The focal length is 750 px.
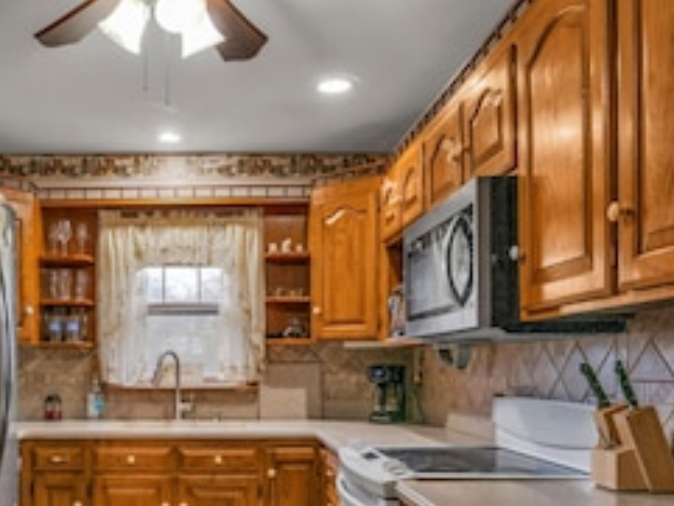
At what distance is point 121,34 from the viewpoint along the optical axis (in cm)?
226

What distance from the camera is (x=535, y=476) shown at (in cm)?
212

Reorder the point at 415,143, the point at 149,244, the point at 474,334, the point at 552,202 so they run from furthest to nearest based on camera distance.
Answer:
the point at 149,244, the point at 415,143, the point at 474,334, the point at 552,202

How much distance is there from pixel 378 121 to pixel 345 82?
62 centimetres

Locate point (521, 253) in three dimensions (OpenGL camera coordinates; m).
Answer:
(0.47, -0.02, -2.16)

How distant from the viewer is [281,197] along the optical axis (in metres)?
4.44

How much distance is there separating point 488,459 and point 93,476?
1.99 meters

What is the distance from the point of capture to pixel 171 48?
9.78 feet

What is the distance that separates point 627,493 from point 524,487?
9.1 inches

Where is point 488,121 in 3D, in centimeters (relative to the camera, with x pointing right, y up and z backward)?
(42, 37, -244)

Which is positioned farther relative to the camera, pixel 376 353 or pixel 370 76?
pixel 376 353

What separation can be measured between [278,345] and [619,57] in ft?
9.68

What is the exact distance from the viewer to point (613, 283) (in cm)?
169

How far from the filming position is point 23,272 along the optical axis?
3.82m

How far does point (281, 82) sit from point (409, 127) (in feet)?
3.14

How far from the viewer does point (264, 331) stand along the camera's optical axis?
4.34 meters

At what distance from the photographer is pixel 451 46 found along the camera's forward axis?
3.18 m

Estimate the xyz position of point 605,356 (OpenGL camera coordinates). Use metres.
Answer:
(0.78, -0.33, -2.43)

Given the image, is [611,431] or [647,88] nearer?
[647,88]

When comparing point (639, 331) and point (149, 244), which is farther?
point (149, 244)

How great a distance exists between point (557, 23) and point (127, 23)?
1.15 metres

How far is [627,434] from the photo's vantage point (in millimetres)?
1930

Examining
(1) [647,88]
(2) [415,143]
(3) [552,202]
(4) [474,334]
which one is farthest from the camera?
(2) [415,143]
